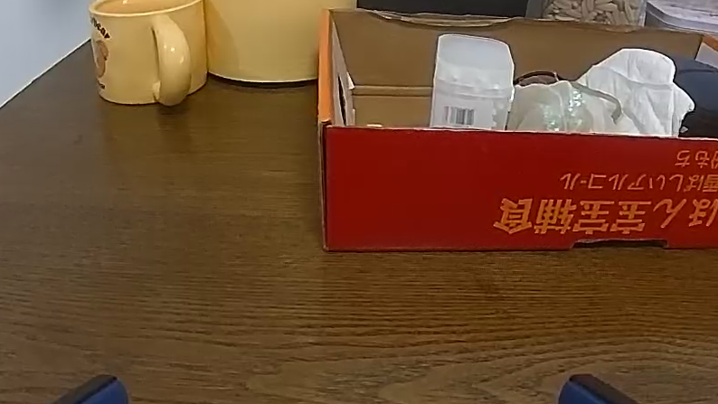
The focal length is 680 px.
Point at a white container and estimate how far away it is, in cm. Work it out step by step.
Location: (472, 69)
Endpoints: (434, 80), (513, 85)
Span in the image = sqrt((513 - 434)**2 + (85 - 80)**2) = 79 px
Actual span ~ 4.3 cm
Depth = focal length * actual span / span in the image = 680 * 4.3 / 79 = 37.0 cm
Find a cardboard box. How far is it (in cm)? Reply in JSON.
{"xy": [401, 183], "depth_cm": 32.2}
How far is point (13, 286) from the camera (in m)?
0.317
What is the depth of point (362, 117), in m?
0.494
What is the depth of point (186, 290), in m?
0.319
